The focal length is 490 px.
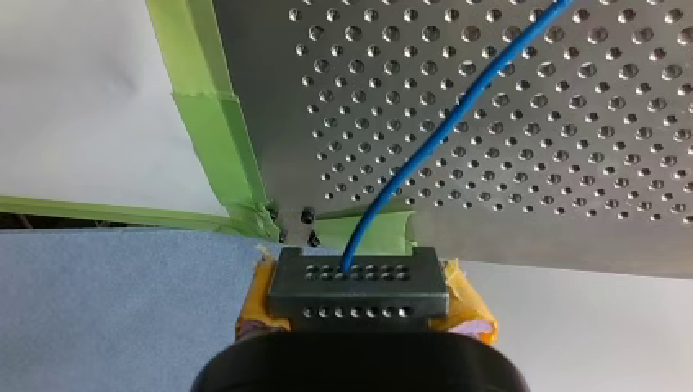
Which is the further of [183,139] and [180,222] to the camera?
[180,222]

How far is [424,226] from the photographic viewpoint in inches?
15.34

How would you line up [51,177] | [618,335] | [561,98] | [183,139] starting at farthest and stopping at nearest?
1. [618,335]
2. [51,177]
3. [183,139]
4. [561,98]

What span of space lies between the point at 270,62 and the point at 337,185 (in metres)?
0.108

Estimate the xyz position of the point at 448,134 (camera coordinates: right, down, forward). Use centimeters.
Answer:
(6.4, -4.8, 31.4)

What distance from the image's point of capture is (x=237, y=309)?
541mm

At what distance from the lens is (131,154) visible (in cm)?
38.3

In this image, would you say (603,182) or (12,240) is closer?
(603,182)

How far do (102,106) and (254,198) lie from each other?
0.414ft

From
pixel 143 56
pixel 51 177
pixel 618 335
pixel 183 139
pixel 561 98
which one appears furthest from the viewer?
pixel 618 335

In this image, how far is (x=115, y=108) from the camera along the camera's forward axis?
0.347 meters

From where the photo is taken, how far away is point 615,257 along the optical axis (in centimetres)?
37.6

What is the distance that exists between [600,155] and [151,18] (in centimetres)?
28.1

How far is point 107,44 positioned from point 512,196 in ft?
0.928

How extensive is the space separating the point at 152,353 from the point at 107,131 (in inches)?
12.23

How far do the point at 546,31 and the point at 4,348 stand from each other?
0.626 metres

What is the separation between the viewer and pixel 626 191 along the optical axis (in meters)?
0.323

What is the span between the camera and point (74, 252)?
0.484 metres

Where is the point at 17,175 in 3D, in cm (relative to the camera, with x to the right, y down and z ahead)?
(-29.1, -3.0, 43.4)

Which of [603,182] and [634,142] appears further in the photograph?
[603,182]

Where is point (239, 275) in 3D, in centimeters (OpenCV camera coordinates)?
(-11.2, 6.7, 50.4)

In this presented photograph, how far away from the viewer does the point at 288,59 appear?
290 mm

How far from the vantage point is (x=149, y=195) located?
0.422 metres
